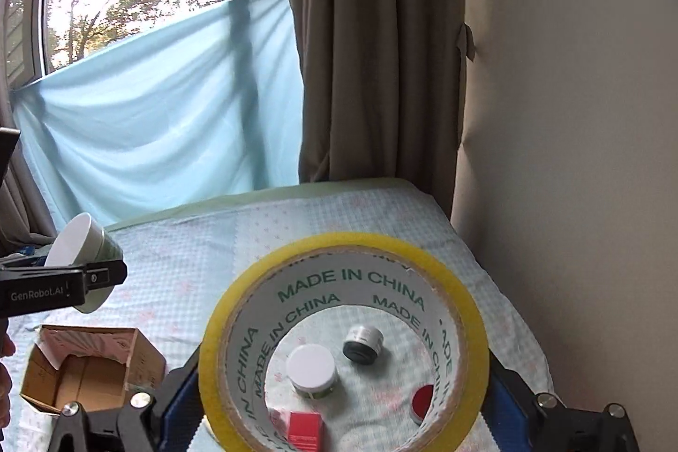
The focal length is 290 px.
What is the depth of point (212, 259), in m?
0.606
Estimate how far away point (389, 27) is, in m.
0.551
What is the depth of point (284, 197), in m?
0.757
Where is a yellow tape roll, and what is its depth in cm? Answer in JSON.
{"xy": [308, 276], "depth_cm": 11.2}
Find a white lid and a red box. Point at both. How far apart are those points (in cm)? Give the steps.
White lid: pixel (311, 367), depth ≈ 37.6 cm
Red box: pixel (306, 426), depth ≈ 32.7 cm
Difference in the image plane ≈ 6.8 cm
Depth difference = 37.6 - 32.7 = 4.9 cm
Distance = √(difference in the image plane² + depth difference²) = √(6.8² + 4.9²) = 8.4 cm
